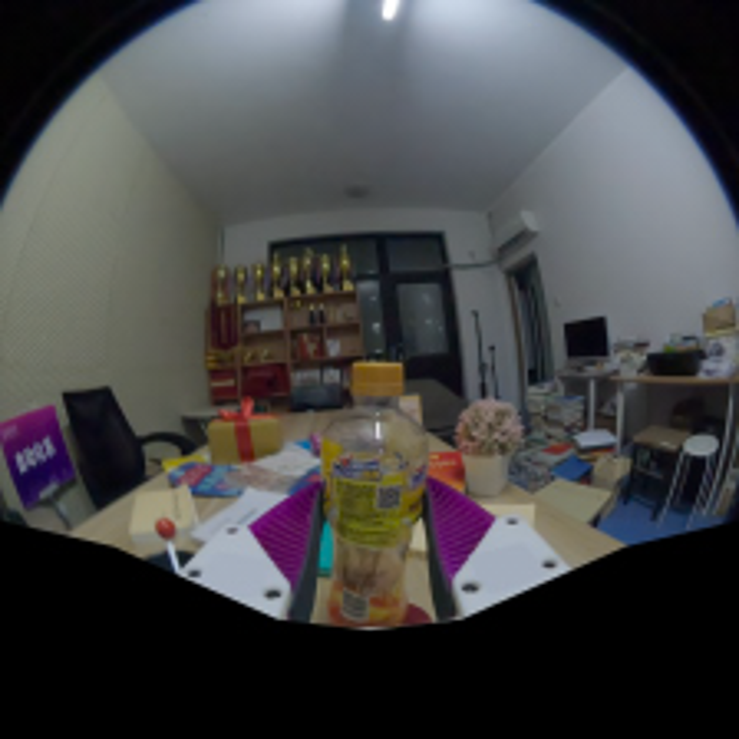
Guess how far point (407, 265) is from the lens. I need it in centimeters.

Around 356.4 centimeters.

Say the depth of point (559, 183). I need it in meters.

Around 1.914 meters.

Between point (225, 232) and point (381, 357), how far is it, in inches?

Around 105.4 inches.

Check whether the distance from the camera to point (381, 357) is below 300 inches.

Yes.

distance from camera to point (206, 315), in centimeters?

Around 290.2 centimeters.

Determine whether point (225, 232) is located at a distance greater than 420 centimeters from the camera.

No.

